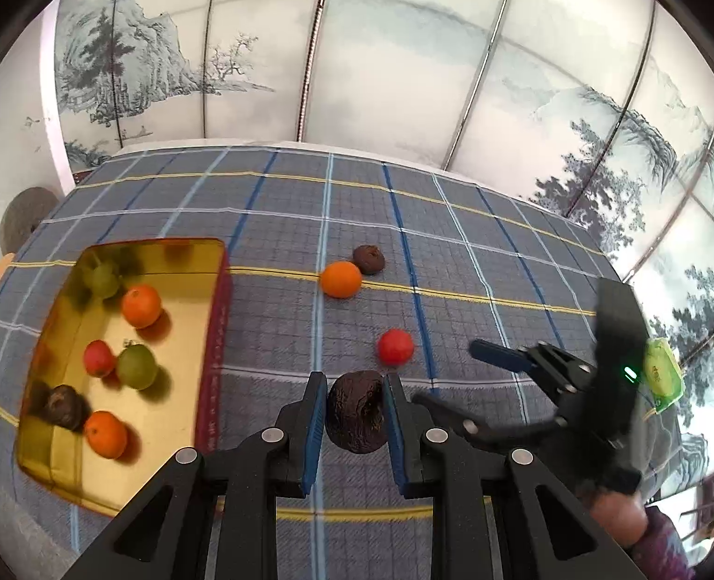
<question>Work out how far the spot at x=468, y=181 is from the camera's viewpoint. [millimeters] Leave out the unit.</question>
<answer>576</answer>
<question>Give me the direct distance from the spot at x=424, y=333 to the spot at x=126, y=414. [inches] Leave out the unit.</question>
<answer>11.2</answer>
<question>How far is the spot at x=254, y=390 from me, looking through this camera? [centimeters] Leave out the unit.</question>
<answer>20.4</answer>
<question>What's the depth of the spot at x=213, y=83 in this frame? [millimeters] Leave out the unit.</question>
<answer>768</answer>
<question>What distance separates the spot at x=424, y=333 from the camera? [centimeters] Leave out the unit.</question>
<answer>27.5</answer>
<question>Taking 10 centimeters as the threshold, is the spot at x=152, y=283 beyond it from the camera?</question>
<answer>Yes.</answer>
